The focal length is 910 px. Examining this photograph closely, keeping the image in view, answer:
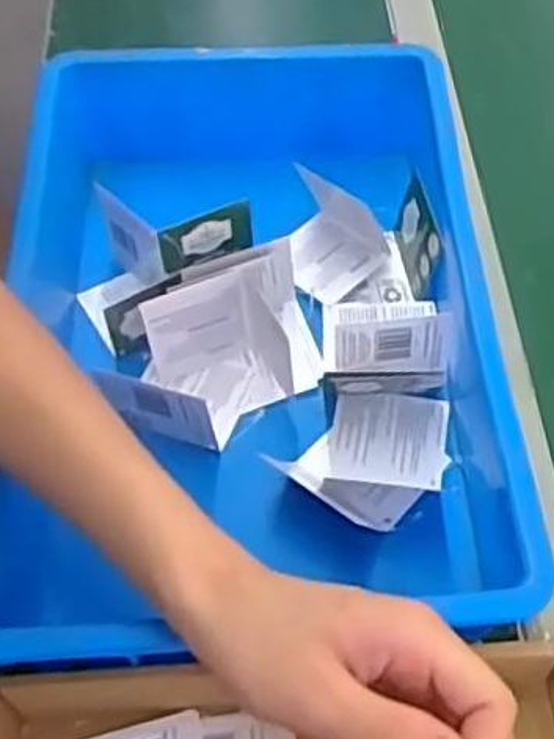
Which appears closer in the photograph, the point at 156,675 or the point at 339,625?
the point at 339,625

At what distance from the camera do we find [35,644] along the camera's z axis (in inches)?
16.21

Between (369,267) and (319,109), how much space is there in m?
0.126

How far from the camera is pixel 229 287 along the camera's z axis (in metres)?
0.548

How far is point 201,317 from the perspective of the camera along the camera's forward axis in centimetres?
55.5

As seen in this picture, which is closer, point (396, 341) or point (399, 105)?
point (396, 341)

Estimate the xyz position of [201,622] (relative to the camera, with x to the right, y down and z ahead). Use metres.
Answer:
(-0.028, 0.096, 0.353)

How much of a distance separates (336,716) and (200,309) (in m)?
0.289

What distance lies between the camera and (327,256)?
2.079 ft

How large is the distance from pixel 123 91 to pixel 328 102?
0.144 metres

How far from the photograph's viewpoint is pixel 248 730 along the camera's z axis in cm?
46.4

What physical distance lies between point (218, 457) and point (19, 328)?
16.5 centimetres

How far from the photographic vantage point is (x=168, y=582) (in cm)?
37.0

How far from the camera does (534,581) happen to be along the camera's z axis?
415mm

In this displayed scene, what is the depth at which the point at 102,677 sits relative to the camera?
1.420 feet

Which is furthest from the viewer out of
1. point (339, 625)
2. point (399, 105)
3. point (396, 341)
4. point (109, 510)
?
point (399, 105)

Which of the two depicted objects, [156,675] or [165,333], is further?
[165,333]

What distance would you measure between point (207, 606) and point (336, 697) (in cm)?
6.6

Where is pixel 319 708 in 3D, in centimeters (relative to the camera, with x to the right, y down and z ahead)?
(1.5, 11.7, 31.7)

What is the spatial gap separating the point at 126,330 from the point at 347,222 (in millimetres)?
182

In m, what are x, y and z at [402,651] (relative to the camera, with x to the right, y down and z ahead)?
(0.046, 0.102, 0.329)

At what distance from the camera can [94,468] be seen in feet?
1.312

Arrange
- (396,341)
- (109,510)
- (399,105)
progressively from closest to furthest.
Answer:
(109,510)
(396,341)
(399,105)
